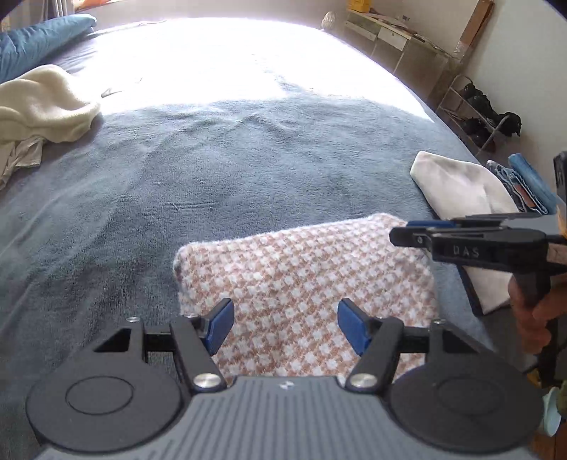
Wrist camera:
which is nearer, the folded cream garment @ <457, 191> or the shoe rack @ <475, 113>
The folded cream garment
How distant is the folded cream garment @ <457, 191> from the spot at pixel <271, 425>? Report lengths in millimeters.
445 millimeters
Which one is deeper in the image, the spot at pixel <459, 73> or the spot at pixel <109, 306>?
The spot at pixel <459, 73>
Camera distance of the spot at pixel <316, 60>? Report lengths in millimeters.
739 millimeters
